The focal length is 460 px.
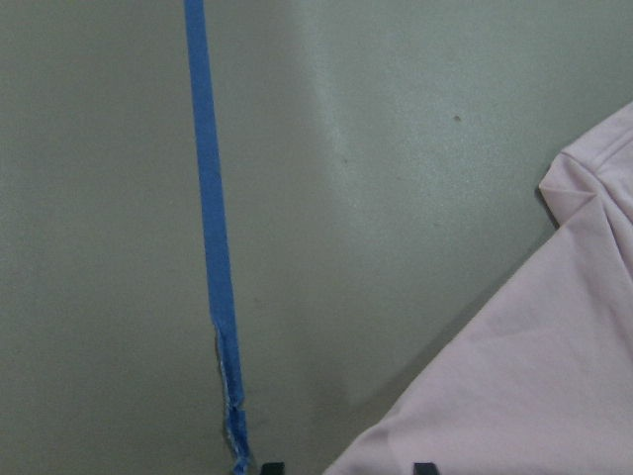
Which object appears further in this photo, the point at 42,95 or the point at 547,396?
the point at 42,95

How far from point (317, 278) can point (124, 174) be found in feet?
0.326

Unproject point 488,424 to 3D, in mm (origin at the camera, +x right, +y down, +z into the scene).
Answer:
(68, 73, 182)

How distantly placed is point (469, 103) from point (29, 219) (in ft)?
0.694

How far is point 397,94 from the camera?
0.229 meters

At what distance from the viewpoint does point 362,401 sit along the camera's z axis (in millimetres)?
182

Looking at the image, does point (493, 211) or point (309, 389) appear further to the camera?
point (493, 211)

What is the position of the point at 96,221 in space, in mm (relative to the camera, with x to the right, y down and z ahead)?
(-96, -8, 200)

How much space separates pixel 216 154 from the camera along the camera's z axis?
0.213m

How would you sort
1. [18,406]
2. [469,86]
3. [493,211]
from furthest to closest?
[469,86] → [493,211] → [18,406]

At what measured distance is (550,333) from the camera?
195 mm

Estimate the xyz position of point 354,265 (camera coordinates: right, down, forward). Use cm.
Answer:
(1.6, 1.1, 20.0)

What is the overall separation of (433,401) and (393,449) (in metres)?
0.025

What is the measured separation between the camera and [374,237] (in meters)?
0.204

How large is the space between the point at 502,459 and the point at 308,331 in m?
0.090

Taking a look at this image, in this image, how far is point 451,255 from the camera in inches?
8.02

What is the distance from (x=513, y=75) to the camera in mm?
236

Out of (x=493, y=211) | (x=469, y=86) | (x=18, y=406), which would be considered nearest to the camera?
(x=18, y=406)

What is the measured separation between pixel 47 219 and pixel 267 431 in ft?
0.427

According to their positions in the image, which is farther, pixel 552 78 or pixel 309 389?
pixel 552 78

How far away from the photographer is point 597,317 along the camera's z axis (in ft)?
0.650

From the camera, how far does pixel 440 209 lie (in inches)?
8.29
